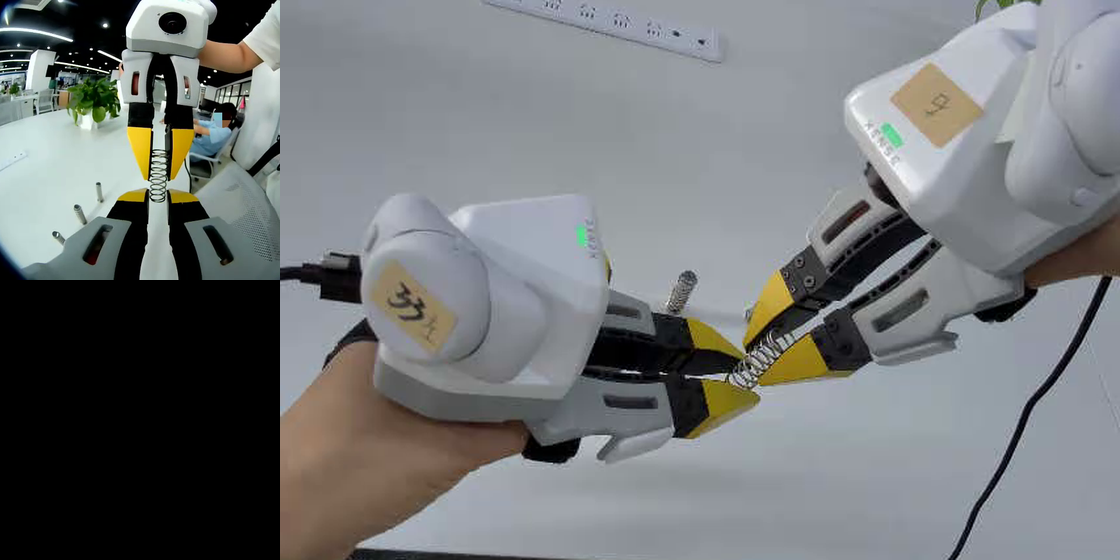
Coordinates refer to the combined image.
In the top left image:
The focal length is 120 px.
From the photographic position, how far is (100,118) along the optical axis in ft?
2.015

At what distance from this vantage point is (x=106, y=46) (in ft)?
12.836

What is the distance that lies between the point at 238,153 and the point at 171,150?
125.25 inches

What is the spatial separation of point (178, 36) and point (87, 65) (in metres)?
7.101

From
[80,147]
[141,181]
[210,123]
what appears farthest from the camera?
[210,123]

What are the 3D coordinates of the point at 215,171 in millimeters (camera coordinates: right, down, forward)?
(789, 340, 1100)

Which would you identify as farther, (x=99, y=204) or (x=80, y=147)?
(x=80, y=147)

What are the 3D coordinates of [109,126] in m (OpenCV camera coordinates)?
(-0.197, -0.083, 0.773)

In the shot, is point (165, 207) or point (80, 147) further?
point (80, 147)

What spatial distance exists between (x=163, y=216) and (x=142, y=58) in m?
0.299

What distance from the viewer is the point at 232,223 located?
0.144 meters

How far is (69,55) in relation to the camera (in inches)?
166.48

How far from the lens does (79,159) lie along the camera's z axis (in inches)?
15.74

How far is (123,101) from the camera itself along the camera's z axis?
0.101 metres

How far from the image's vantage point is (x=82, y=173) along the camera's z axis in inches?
13.28

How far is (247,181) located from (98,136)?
2.064 ft

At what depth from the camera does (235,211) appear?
0.155 m

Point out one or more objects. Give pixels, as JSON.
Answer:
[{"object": "spring", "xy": [159, 166]}, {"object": "grey mesh chair", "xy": [243, 199]}, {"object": "white table", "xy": [33, 193]}]
